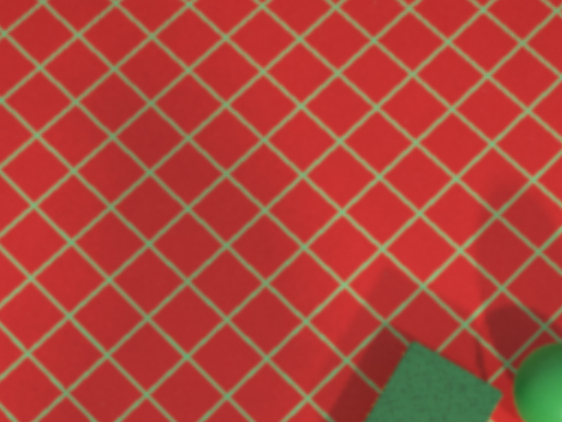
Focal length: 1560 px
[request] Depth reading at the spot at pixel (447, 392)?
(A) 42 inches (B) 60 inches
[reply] A
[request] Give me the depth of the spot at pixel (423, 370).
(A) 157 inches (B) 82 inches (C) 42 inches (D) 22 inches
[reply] C
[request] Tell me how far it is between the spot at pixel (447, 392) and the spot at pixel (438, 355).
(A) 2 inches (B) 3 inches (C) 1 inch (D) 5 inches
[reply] C
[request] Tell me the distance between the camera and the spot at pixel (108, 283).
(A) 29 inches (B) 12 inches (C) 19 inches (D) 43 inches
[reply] D
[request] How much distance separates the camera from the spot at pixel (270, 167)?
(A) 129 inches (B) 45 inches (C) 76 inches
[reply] B
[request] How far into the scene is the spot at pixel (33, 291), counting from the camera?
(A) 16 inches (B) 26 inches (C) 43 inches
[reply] C
